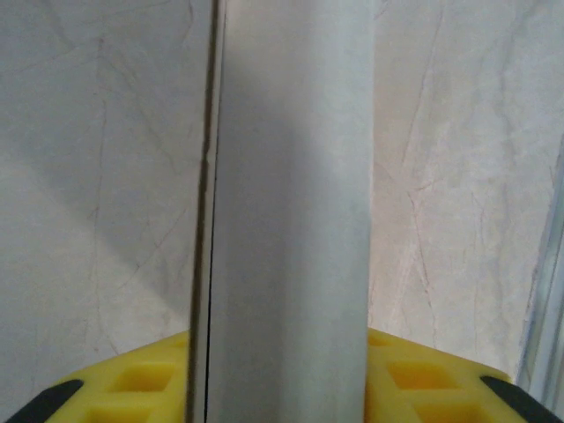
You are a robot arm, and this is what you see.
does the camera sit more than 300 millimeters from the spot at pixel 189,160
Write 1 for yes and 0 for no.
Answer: 0
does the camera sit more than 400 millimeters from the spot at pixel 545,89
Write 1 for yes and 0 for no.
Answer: 0
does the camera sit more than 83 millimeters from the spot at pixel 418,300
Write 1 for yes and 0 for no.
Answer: 1
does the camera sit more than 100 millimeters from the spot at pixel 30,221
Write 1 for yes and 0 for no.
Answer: 1
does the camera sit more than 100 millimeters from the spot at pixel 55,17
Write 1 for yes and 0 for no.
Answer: 1
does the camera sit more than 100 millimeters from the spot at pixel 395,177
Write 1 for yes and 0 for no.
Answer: 1
